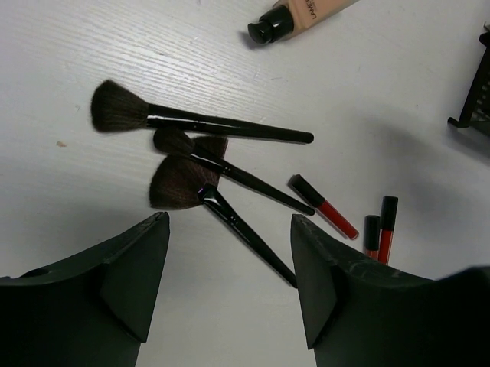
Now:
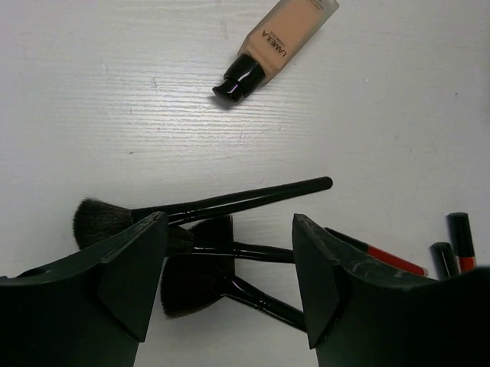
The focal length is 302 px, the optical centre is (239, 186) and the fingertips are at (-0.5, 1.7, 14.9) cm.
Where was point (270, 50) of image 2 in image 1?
[305, 9]
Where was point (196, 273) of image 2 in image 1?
[187, 176]
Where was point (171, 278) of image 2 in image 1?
[164, 173]
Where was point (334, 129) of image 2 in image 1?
[326, 98]
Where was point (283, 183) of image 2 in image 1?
[277, 126]
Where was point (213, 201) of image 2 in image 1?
[219, 120]
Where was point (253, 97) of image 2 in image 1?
[274, 46]
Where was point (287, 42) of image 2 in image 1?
[319, 8]
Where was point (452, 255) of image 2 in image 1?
[379, 227]
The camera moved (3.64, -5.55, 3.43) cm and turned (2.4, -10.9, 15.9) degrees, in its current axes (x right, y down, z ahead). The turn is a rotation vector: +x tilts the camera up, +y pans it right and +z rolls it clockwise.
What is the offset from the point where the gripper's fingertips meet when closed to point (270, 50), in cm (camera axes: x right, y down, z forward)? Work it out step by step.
Match in image 1: (305, 9)
Lens distortion: small
Corrected for the turn = (305, 9) rotated by (-2.4, 10.9, -15.9) degrees = (313, -1)
Disparity in y = -1 − 50 = -51 px
Pixels from centre = -1 − 186 = -187 px
Depth = (focal length × move down − pixels from centre × move ahead) / disparity = (302 × (-5.55) − (-187) × 3.43) / (-51) = (-1676.1 − (-641.41)) / (-51) = -1034.69 / (-51) = 20.3 cm
Right of the camera ≈ 2.2 cm
Down from the camera ≈ -9.3 cm
From the fingertips = (right, down, depth) − fingertips = (2.2, -9.3, 20.3) − (-0.5, 1.7, 14.9) = (2.7, -11.0, 5.4) cm
Is that point where the fingertips would close? no
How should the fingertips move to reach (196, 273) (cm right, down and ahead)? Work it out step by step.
Match in image 1: (187, 176)
Lens distortion: small
Corrected for the turn = (187, 176) rotated by (-2.4, 10.9, -15.9) degrees = (245, 195)
Disparity in y = 195 − 273 = -78 px
Pixels from centre = 195 − 186 = 9 px
Depth = (focal length × move down − pixels from centre × move ahead) / disparity = (302 × (-5.55) − 9 × 3.43) / (-78) = (-1676.1 − 30.87) / (-78) = -1706.97 / (-78) = 21.9 cm
Right of the camera = (x − centre x) × depth / focal length = (196 − 239) × 21.9 / 302 = -3.1 cm
Down from the camera = (y − centre y) × depth / focal length = (273 − 186) × 21.9 / 302 = 6.3 cm
From the fingertips = (right, down, depth) − fingertips = (-3.1, 6.3, 21.9) − (-0.5, 1.7, 14.9) = (-2.6, 4.6, 7.0) cm
Is that point where the fingertips would close? no
